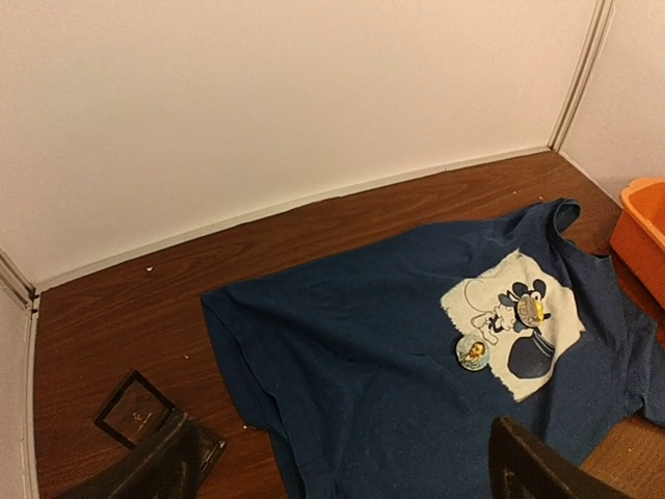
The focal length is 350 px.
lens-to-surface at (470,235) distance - 20 inches
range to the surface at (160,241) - 19 inches
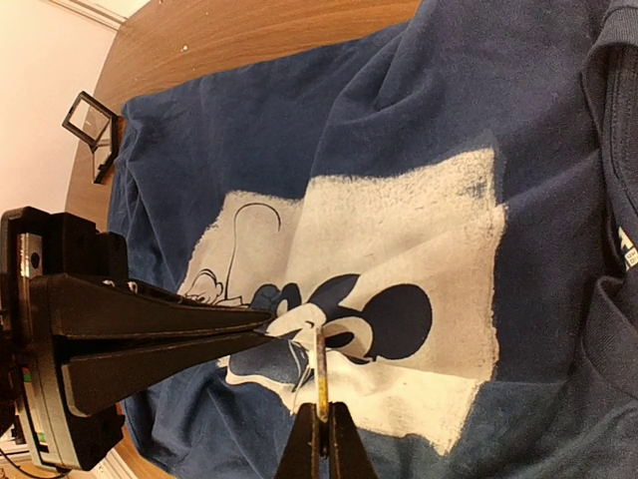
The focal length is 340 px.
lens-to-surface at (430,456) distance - 6 inches
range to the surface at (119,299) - 4 inches
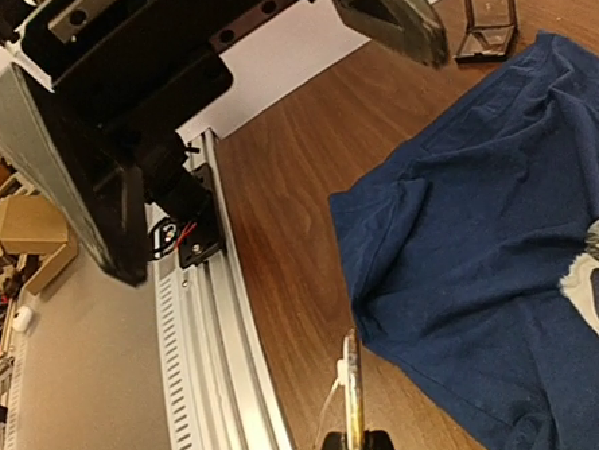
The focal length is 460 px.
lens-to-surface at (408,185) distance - 17 inches
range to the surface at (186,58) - 6 inches
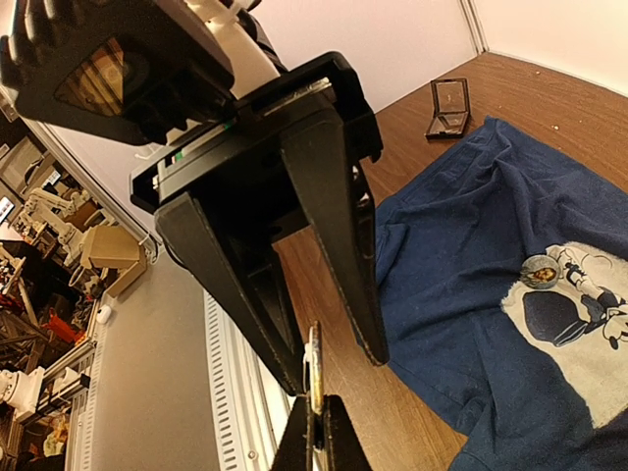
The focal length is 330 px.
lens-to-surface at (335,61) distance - 4 inches
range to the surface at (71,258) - 43 inches
